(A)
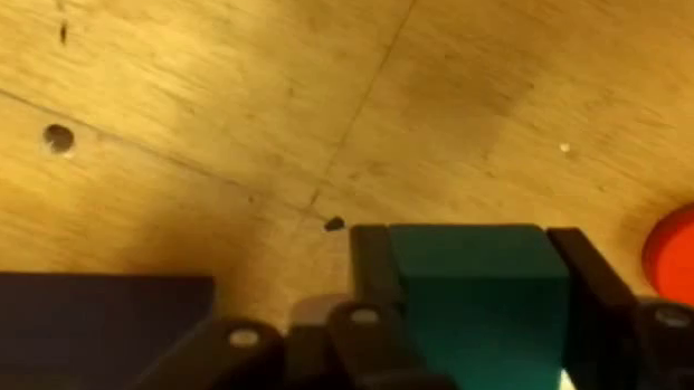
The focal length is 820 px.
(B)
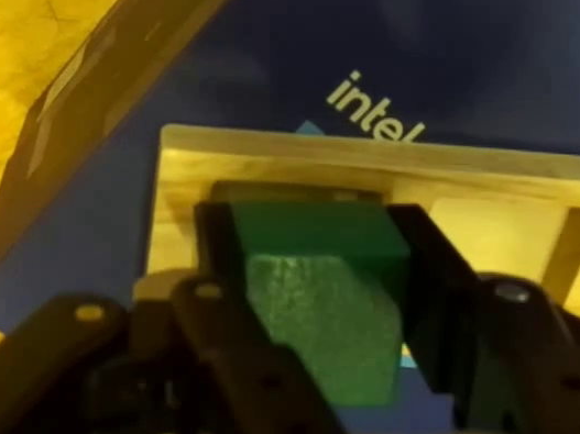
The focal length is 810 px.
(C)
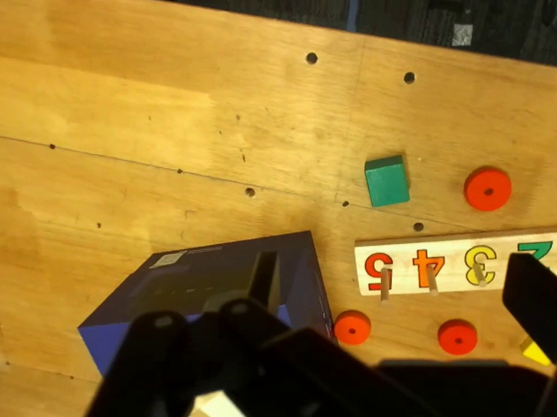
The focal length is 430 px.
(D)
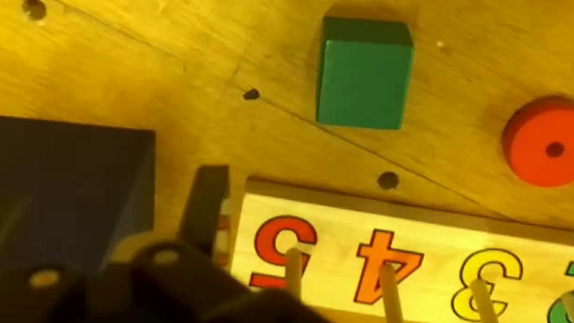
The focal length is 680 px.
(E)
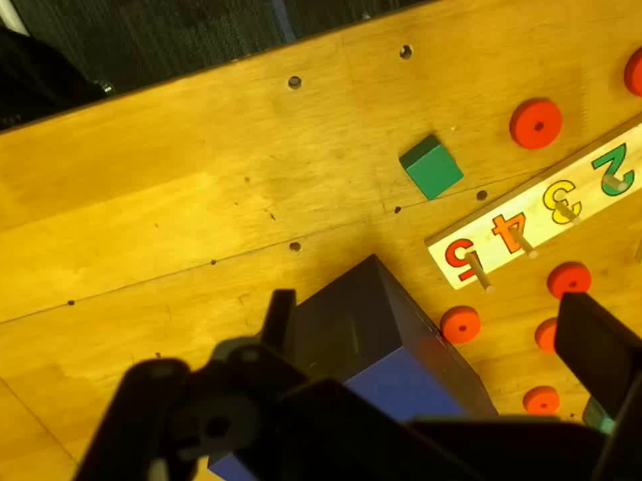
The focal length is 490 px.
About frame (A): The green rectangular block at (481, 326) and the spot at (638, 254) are one hundred forty-three millimetres apart.
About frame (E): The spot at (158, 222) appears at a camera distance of three hundred ninety-four millimetres.
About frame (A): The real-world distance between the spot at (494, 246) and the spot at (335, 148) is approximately one hundred millimetres.
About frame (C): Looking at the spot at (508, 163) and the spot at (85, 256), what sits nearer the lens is the spot at (508, 163).
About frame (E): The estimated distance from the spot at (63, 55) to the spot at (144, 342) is nine hundred sixty-six millimetres.
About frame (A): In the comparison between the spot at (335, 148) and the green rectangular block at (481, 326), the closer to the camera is the green rectangular block at (481, 326).
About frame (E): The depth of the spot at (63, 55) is one thousand one hundred forty-five millimetres.
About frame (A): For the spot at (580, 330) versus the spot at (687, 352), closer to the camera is the spot at (687, 352).
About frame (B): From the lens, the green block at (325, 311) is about one hundred fifty-two millimetres away.
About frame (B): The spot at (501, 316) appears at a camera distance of one hundred twenty-nine millimetres.
